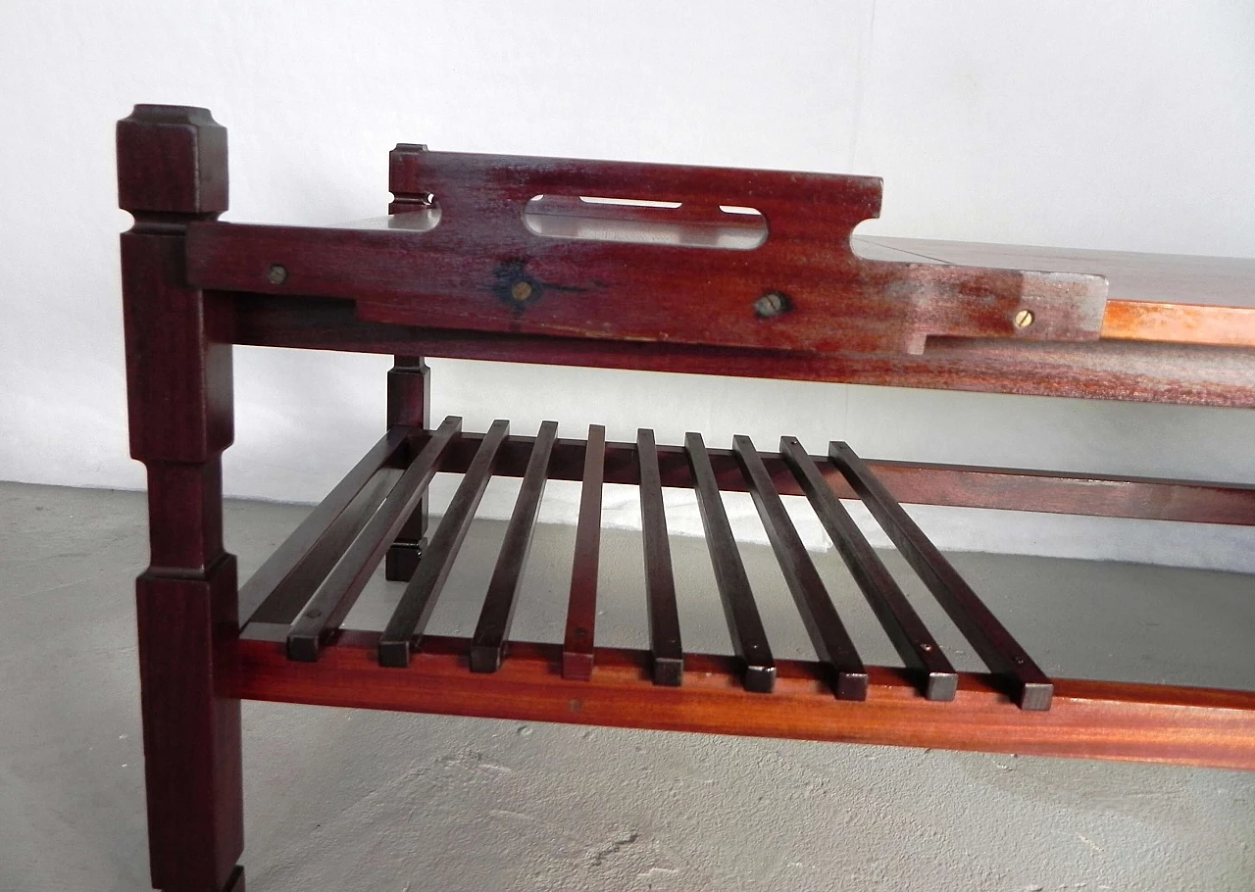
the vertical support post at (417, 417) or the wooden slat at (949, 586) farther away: the vertical support post
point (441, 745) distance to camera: 36.5 inches
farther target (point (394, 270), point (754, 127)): point (754, 127)
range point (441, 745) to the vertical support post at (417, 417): 12.0 inches
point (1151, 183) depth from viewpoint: 52.4 inches
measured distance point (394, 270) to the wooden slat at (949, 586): 14.1 inches
